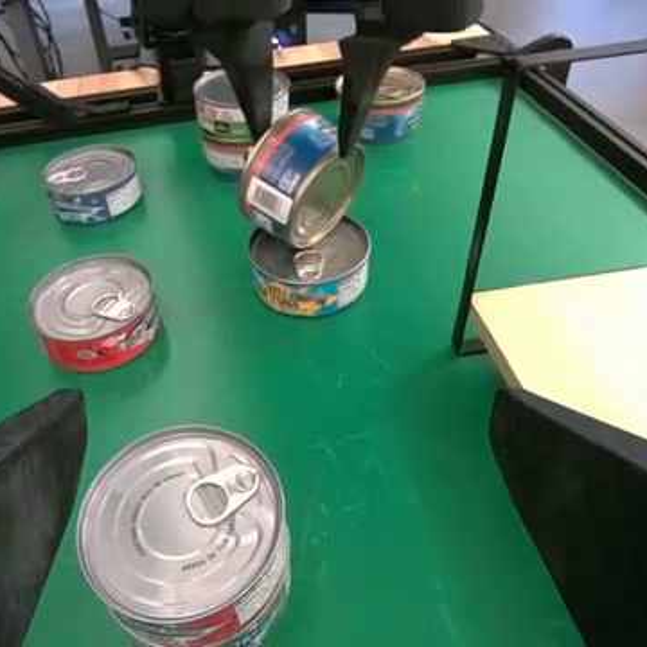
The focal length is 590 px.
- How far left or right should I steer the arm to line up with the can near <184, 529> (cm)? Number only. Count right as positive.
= -3.4
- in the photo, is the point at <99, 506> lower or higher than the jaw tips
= lower
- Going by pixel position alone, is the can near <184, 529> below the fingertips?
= yep
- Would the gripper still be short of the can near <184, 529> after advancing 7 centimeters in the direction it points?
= yep
